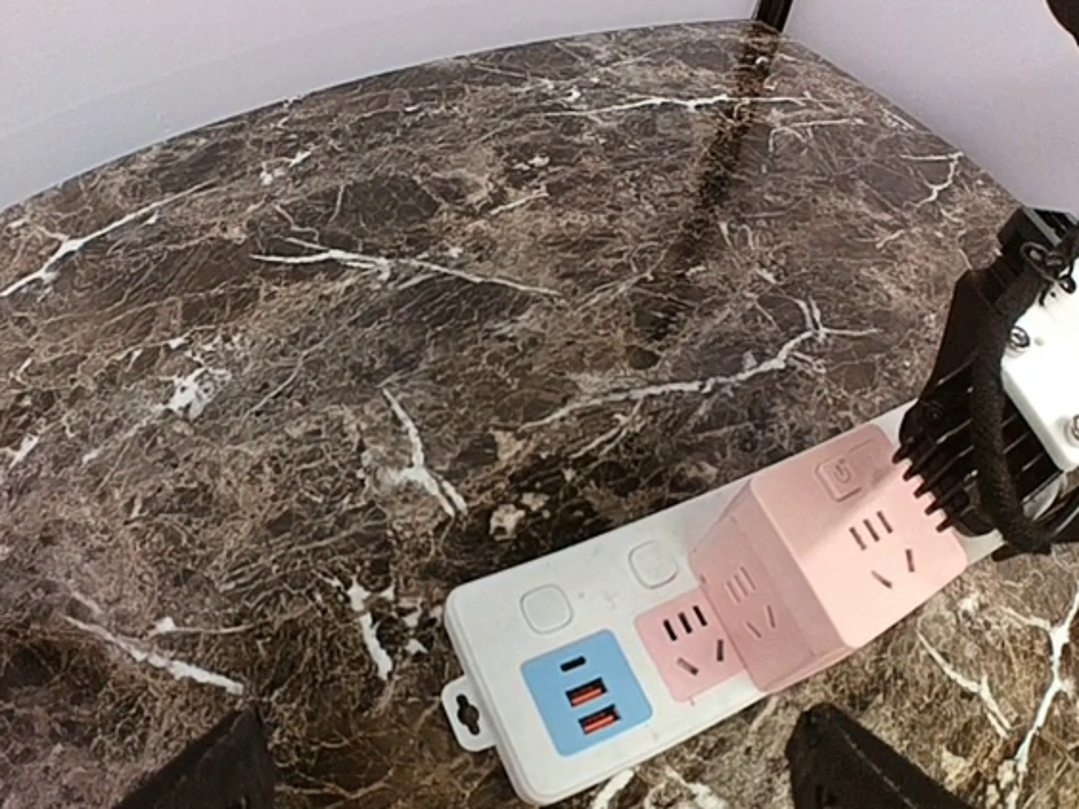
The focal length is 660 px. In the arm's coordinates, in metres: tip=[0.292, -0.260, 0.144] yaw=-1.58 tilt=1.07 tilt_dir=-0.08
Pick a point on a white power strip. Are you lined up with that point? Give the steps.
White power strip: at (564, 689)
Where the gripper would land, going straight down: (492, 798)
Offset right in the picture ≈ 0.021 m
Offset up in the picture ≈ 0.034 m
Picture right, in the arm's axes = (cos(yaw), sin(yaw)) = (cos(-1.58), sin(-1.58)) = (-0.009, -1.000)
Picture up, in the arm's axes = (-sin(yaw), cos(yaw)) = (1.000, -0.009)
Move = offset right × picture right + offset up × picture up = 0.021 × (-0.009, -1.000) + 0.034 × (1.000, -0.009) = (0.034, -0.021) m
Target = tip + move = (0.292, -0.260) + (0.034, -0.021) = (0.326, -0.281) m
Distance to move = √(0.034² + (-0.021)²) = 0.040 m
Lined up (within 0.02 m)? 0.040 ≥ 0.02, so no
